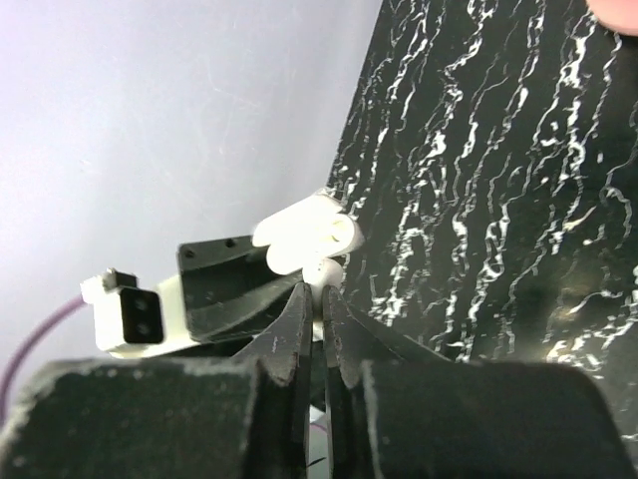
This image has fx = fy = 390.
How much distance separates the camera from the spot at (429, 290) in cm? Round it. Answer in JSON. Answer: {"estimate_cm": 57}
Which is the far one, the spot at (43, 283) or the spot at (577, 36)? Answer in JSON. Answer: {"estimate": "spot at (43, 283)"}
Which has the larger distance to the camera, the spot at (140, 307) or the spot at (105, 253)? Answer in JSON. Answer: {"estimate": "spot at (105, 253)"}
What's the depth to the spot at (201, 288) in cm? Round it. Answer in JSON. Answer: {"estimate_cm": 30}
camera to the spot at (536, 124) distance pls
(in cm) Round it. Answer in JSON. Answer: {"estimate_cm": 49}
